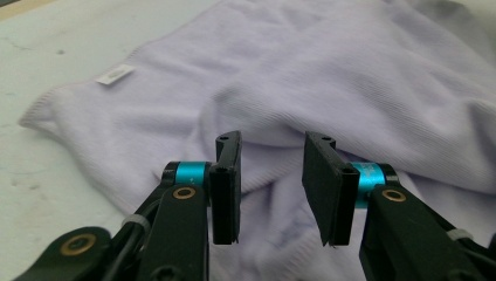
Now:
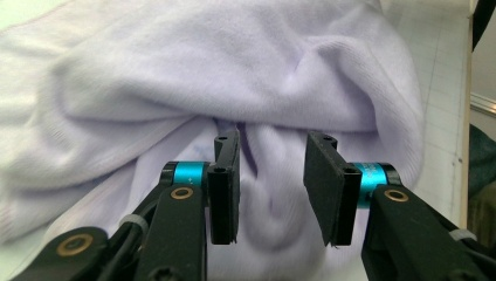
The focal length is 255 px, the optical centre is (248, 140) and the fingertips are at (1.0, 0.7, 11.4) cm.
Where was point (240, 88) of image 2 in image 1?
[379, 132]
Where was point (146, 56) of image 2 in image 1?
[296, 92]
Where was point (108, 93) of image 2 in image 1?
[265, 122]
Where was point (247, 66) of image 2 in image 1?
[385, 110]
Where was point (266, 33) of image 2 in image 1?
[403, 78]
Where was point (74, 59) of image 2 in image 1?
[233, 89]
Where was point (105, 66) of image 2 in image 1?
[262, 97]
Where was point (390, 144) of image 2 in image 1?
out of view
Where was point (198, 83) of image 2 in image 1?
[343, 123]
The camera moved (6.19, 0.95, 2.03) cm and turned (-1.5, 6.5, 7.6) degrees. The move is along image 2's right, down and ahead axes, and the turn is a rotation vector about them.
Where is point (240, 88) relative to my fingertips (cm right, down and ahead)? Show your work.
Match in image 1: (379, 132)
Lens distortion: small
Without the rotation = (379, 132) rotated by (1.5, -6.5, -7.6) degrees = (342, 111)
Parallax in x = 342 - 240 = 102 px
Pixels from centre = 342 - 248 = 94 px
Depth = (focal length * move right - pixels from centre * move ahead) / parallax = (255 * 6.19 - 94 * 2.03) / 102 = (1578.45 - 190.82) / 102 = 1387.63 / 102 = 13.6 cm
Right of the camera = (x - centre x) * depth / focal length = (240 - 248) * 13.6 / 255 = -0.4 cm
Down from the camera = (y - centre y) * depth / focal length = (88 - 140) * 13.6 / 255 = -2.8 cm
From the fingertips = (right, down, depth) - fingertips = (-0.4, -2.8, 13.6) - (1.0, 0.7, 11.4) = (-1.4, -3.5, 2.2) cm
Between the fingers? no
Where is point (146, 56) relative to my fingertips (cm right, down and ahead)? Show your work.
Match in image 1: (296, 92)
Lens distortion: small
Without the rotation = (296, 92) rotated by (1.5, -6.5, -7.6) degrees = (260, 82)
Parallax in x = 260 - 146 = 114 px
Pixels from centre = 260 - 248 = 12 px
Depth = (focal length * move right - pixels from centre * move ahead) / parallax = (255 * 6.19 - 12 * 2.03) / 114 = (1578.45 - 24.36) / 114 = 1554.09 / 114 = 13.6 cm
Right of the camera = (x - centre x) * depth / focal length = (146 - 248) * 13.6 / 255 = -5.4 cm
Down from the camera = (y - centre y) * depth / focal length = (56 - 140) * 13.6 / 255 = -4.5 cm
From the fingertips = (right, down, depth) - fingertips = (-5.4, -4.5, 13.6) - (1.0, 0.7, 11.4) = (-6.4, -5.2, 2.2) cm
Between the fingers? no
